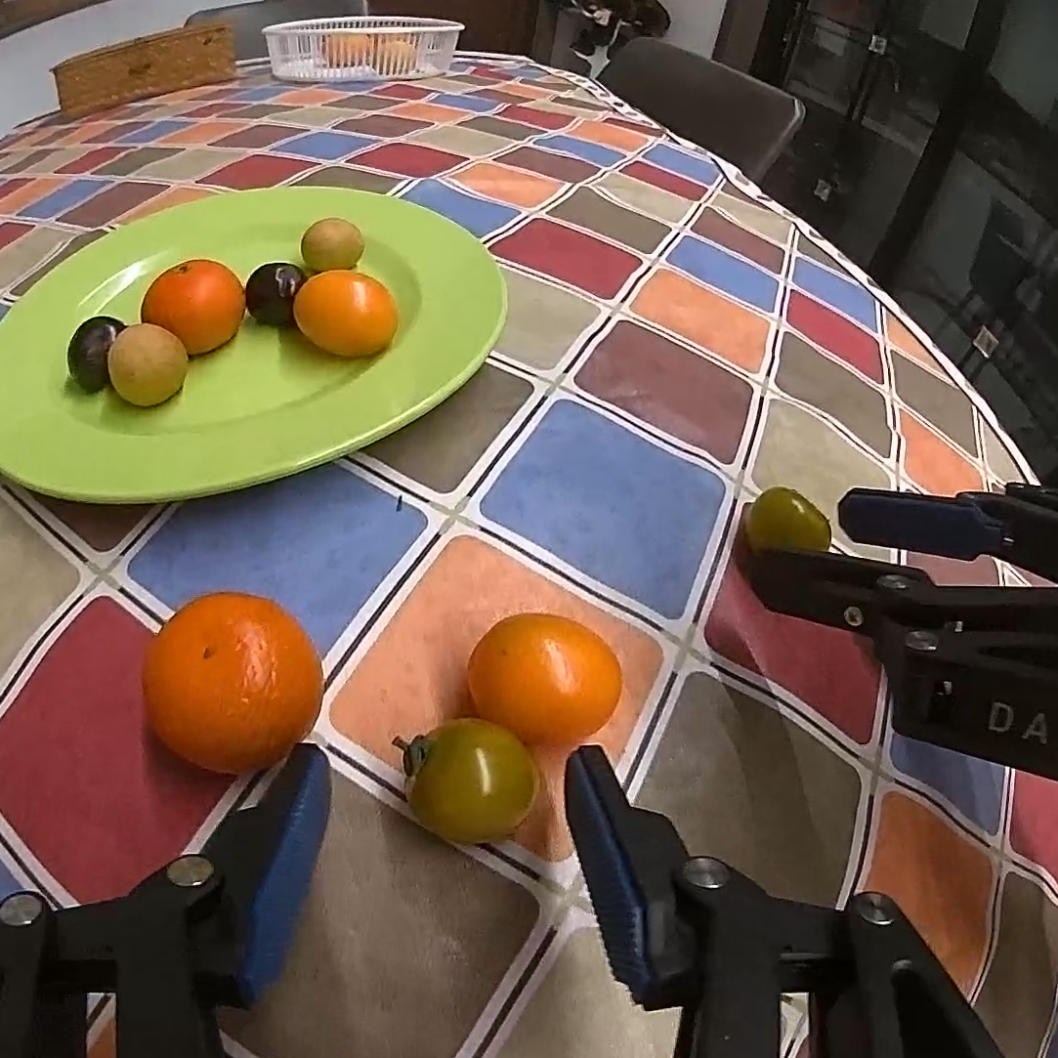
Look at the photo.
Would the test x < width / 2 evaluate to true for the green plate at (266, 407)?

yes

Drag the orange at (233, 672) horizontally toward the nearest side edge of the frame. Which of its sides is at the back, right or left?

right

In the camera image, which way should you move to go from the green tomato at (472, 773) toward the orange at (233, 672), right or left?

left

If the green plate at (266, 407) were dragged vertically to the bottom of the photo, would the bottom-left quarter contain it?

yes

